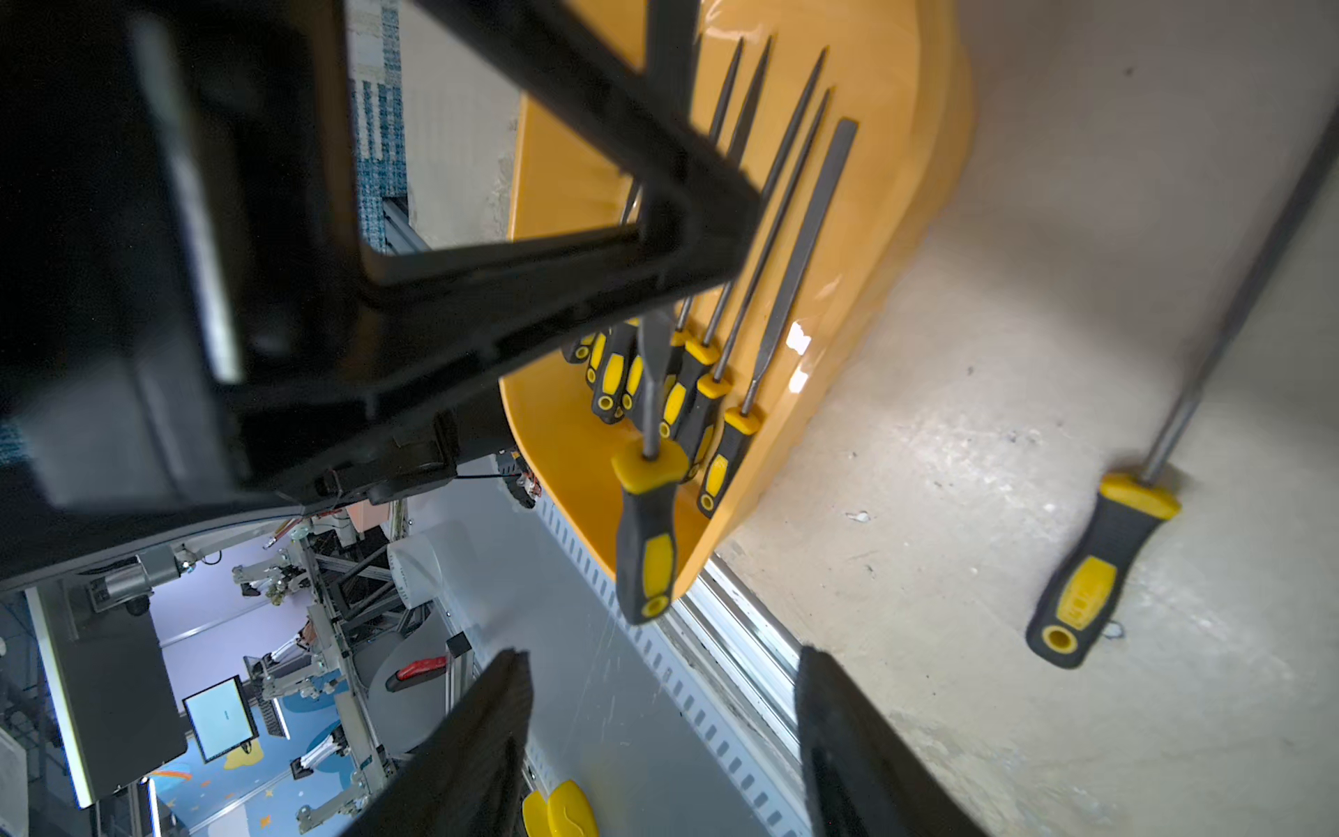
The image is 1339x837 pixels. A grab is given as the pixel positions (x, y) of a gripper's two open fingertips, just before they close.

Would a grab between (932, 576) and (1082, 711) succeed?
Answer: No

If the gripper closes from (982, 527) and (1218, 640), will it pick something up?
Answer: Yes

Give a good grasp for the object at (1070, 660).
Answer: [[1020, 535], [1172, 606]]

